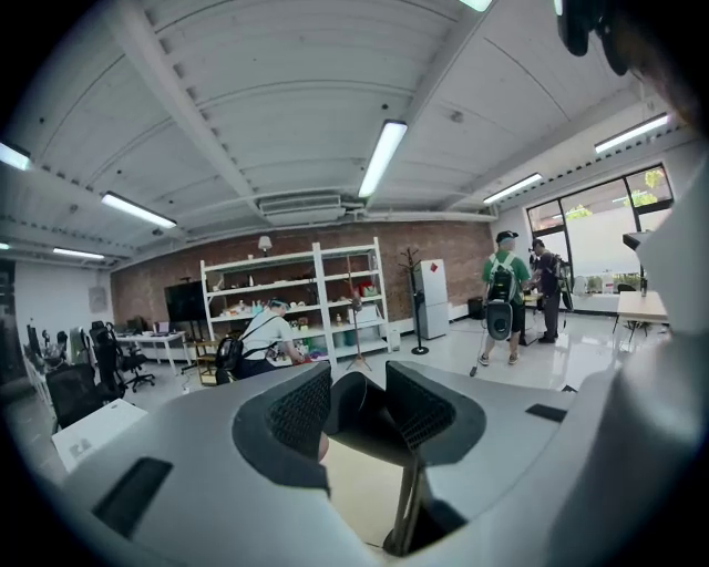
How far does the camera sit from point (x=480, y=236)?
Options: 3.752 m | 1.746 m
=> 3.752 m
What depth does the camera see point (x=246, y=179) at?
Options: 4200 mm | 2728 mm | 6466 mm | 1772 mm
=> 1772 mm
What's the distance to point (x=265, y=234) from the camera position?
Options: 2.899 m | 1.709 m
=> 2.899 m
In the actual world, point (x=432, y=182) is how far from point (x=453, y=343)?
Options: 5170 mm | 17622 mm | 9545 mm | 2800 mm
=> 2800 mm
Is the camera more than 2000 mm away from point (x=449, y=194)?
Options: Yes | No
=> Yes
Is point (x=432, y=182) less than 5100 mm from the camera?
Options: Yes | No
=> Yes
